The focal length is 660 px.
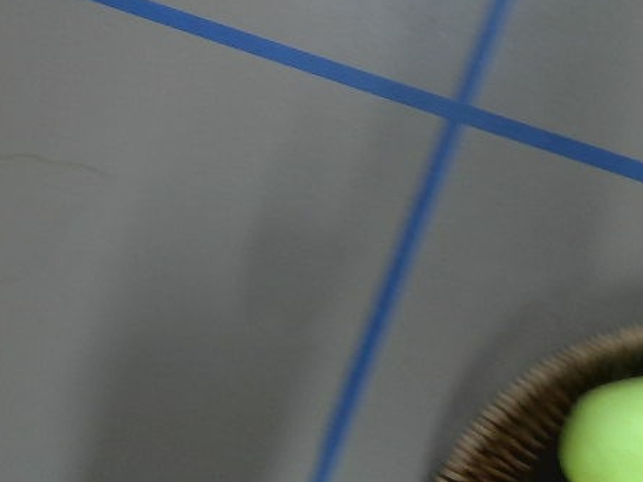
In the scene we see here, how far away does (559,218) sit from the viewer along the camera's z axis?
1.098 feet

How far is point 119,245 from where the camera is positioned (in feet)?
1.098

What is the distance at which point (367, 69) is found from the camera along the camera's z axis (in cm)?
34.2

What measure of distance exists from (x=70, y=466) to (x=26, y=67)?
0.206 meters

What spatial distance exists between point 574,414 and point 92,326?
0.228 metres

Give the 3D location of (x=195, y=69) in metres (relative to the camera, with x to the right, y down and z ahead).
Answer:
(-0.066, -0.090, 0.342)

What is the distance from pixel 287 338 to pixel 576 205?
161 mm

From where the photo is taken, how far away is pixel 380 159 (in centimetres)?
33.8

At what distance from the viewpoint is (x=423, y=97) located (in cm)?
34.0

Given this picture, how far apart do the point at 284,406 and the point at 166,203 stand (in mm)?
118

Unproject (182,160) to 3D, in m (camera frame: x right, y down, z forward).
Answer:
(-0.071, -0.041, 0.338)

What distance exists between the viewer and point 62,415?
328mm

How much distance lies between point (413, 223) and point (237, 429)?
0.135 meters

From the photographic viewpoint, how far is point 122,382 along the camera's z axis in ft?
1.079

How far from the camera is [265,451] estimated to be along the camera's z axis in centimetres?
32.6

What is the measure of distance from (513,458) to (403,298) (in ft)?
0.291

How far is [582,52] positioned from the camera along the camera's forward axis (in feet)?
1.120

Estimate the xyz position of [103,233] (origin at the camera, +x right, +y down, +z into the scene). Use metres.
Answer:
(-0.111, -0.004, 0.335)
